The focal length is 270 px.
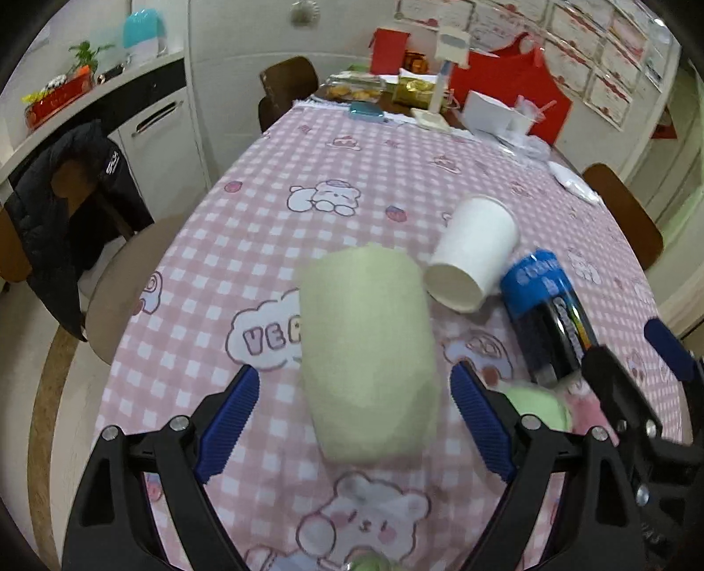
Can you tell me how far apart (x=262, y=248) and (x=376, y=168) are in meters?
0.197

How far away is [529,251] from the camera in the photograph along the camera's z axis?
0.948 ft

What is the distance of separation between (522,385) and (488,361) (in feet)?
0.132

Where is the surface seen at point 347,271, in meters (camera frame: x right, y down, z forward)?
(-0.002, -0.007, 0.139)

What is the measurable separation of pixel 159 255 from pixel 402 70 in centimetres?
79.5

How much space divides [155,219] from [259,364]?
112.9 cm

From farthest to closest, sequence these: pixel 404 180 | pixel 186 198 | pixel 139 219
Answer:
pixel 186 198 → pixel 139 219 → pixel 404 180

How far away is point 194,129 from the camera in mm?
972

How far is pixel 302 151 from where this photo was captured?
34.8 cm

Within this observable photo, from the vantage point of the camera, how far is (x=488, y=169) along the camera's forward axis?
0.403 metres

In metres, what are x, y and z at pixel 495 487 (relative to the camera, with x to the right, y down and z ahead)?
(0.104, 0.147, 0.137)

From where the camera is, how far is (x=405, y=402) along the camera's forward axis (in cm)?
11.6

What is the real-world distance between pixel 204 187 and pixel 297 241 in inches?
51.89

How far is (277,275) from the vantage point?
222 mm

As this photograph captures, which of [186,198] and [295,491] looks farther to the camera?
[186,198]

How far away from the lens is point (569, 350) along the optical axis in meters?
0.147

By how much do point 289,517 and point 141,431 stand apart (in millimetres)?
120

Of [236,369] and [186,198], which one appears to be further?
[186,198]

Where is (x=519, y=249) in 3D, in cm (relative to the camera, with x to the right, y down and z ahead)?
(20.5, -4.6, 28.7)

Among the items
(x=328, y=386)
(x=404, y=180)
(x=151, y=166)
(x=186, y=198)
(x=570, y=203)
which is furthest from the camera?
(x=186, y=198)

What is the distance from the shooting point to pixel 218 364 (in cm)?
17.2

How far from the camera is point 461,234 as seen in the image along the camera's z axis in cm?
20.0

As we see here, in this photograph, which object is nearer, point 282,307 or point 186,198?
point 282,307
